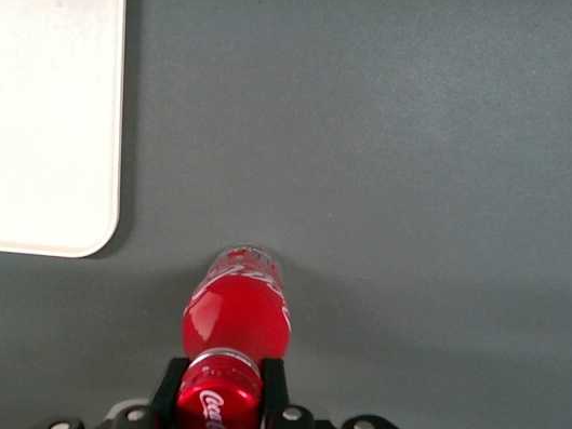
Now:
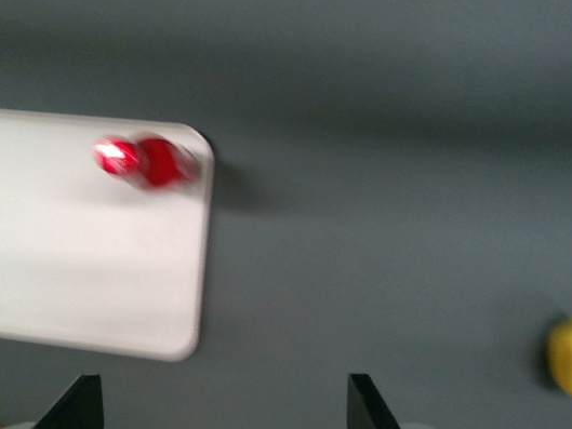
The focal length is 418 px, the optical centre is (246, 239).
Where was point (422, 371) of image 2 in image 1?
[519, 277]
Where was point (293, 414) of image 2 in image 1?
[304, 358]
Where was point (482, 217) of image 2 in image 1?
out of view
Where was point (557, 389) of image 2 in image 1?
out of view
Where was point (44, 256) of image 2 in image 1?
out of view
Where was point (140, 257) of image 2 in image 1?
[39, 96]
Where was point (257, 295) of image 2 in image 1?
[241, 155]
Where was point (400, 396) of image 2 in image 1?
[482, 321]
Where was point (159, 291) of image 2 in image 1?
[74, 154]
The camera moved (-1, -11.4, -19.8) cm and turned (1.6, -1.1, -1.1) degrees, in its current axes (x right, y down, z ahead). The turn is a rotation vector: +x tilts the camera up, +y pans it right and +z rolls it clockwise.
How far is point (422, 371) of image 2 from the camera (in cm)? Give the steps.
Same point in image 1: (519, 277)
Lens distortion: small
Without the rotation = (519, 277) rotated by (-1.6, 1.1, 1.1) degrees = (531, 295)
Shift in x = 531 - 422 = 109 px
Pixels from centre = 531 - 246 = 285 px
Depth = (focal length * move right - pixels from centre * move ahead) / shift = (418 * (-1) - 285 * (-19.8)) / 109 = (-418 - (-5643)) / 109 = 5225 / 109 = 47.9 cm
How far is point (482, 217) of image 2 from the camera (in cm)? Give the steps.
Same point in image 1: out of view, so can't triangulate
Estimated depth ~ 45.4 cm
